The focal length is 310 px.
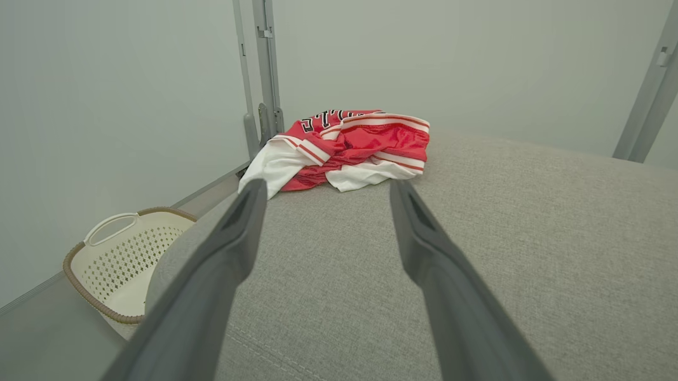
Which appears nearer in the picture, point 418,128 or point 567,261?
point 567,261

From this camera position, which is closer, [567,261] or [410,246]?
[410,246]

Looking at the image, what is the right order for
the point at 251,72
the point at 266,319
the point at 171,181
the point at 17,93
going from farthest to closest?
the point at 251,72
the point at 171,181
the point at 17,93
the point at 266,319

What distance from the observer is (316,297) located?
0.898ft

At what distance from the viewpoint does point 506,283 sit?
273mm

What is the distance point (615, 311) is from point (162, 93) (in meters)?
0.875

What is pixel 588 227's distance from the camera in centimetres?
32.0

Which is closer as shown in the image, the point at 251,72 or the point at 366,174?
the point at 366,174

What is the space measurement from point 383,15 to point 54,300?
1085 mm

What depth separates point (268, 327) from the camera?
10.32 inches

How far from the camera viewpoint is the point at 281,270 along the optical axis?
0.296 m

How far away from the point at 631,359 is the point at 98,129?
0.865m

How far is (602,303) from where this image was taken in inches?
9.94

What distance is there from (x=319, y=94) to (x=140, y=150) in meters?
0.555

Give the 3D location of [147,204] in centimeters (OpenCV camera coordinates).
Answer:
(-50.4, 3.8, 78.1)

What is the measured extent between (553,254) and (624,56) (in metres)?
0.623

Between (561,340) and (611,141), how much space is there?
709mm

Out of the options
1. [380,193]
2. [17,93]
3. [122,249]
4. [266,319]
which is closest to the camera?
[266,319]

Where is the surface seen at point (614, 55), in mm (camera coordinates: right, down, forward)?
(578, -282, 644)

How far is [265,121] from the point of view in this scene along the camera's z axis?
1.152 m

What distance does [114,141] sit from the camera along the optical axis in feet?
2.171

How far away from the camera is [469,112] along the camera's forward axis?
833mm

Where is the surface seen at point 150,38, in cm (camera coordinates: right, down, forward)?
(-43.5, -35.3, 66.3)
